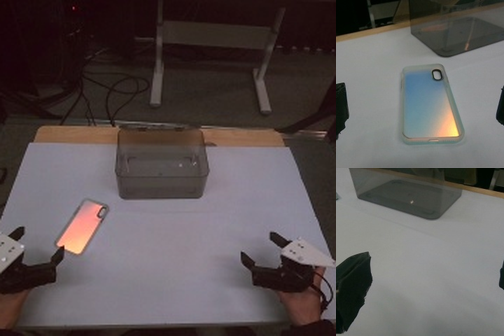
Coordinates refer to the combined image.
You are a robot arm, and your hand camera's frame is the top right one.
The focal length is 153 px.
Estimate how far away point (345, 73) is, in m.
0.292
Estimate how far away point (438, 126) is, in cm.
19.2
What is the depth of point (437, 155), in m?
0.166
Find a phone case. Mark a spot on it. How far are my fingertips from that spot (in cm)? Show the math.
Where the fingertips would meet: at (421, 94), depth: about 11.4 cm
Phone case: at (430, 103), depth: about 22.1 cm
Ahead = object depth - fingertip depth = 22.1 - 11.4 = 10.7 cm
Right of the fingertips: about 2.2 cm
Down from the fingertips: about 2.1 cm
Straight-line distance = sqrt(ahead^2 + right^2 + down^2) = sqrt(10.7^2 + 2.2^2 + 2.1^2) = 11.1 cm
